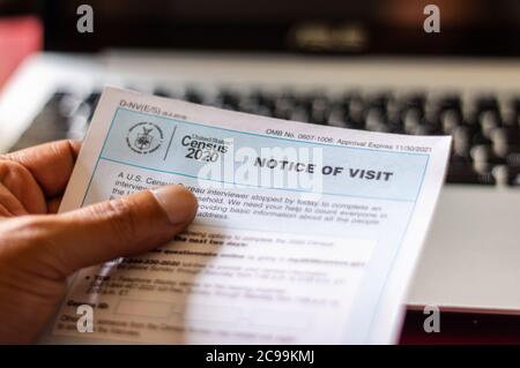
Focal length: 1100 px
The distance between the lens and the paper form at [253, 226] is 425 millimetres.
